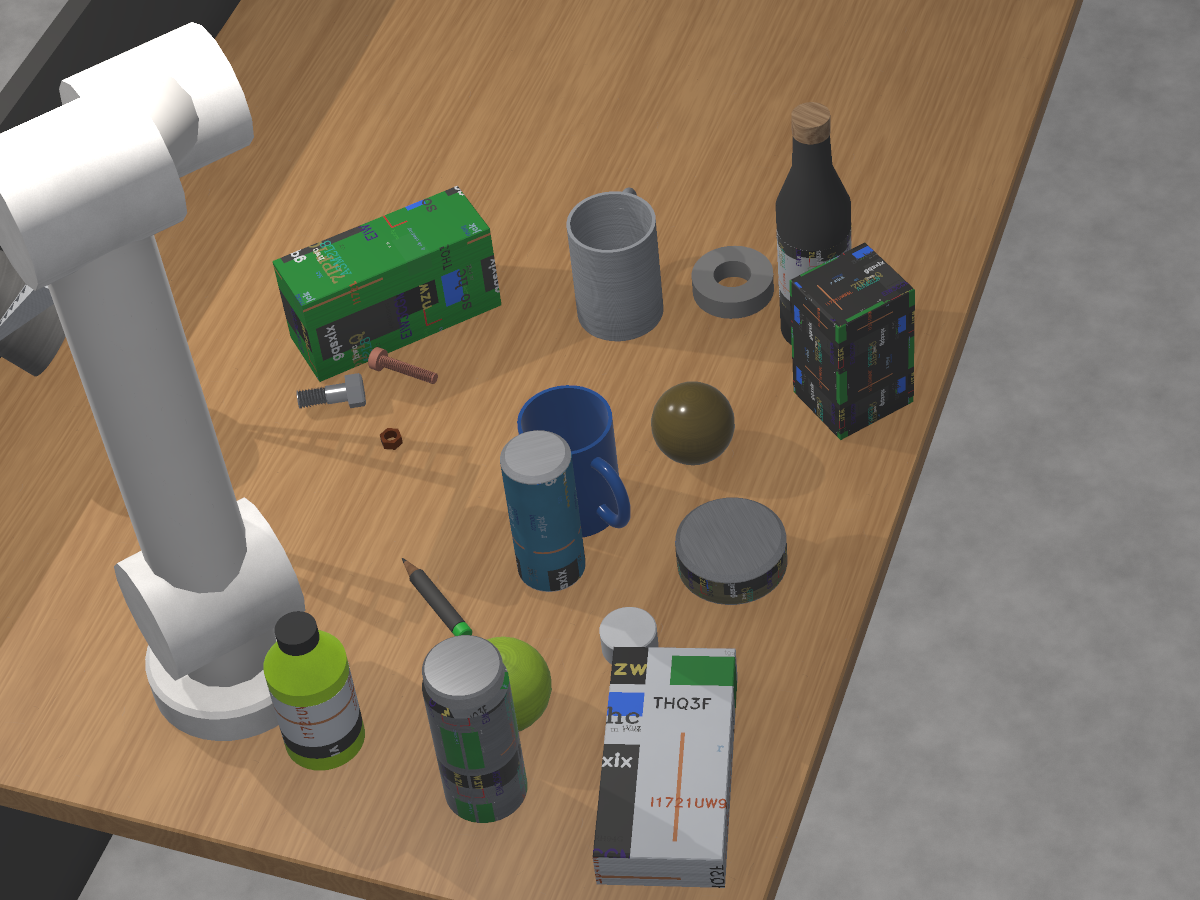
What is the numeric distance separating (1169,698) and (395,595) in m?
0.97

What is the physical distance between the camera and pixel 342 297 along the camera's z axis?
212.1 centimetres

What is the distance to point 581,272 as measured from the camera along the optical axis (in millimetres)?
2134

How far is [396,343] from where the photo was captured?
2.19m

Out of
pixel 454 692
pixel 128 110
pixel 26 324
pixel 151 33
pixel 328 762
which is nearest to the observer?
pixel 128 110

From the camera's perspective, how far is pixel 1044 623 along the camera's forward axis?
2704 mm

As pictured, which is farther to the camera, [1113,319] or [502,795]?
[1113,319]

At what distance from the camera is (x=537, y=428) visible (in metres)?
2.03

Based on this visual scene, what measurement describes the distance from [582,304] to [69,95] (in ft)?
1.66

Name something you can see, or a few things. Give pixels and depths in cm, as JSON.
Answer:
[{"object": "box", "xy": [666, 768], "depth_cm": 183.7}, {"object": "bottle", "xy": [313, 694], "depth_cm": 183.8}]

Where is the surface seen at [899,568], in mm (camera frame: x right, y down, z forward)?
(320, 126, 2769)

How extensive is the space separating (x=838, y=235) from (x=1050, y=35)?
18.06 inches

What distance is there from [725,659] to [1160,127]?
60.66 inches

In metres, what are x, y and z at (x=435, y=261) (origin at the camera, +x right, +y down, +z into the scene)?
(-0.136, -0.156, 2.145)

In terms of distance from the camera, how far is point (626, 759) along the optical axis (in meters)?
1.84

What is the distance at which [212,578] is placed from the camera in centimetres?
183.6

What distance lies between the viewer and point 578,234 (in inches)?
84.99
